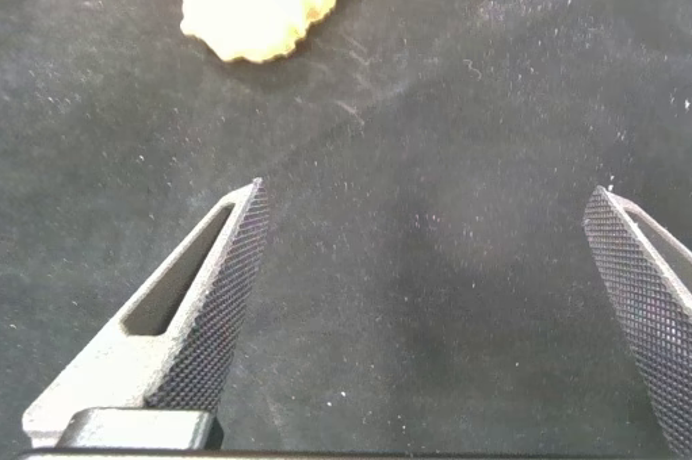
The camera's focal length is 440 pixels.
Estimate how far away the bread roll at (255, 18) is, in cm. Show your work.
Real size ≈ 7.1 cm
Edges: (183, 18), (322, 18)
Size in the image = 322 − 183 = 139 px
Distance from the camera = focal length × real size ÷ size in the image = 440 × 7.1 ÷ 139 = 22.5 cm
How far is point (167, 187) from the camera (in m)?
0.20
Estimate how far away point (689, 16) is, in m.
0.25
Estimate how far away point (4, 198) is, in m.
0.20
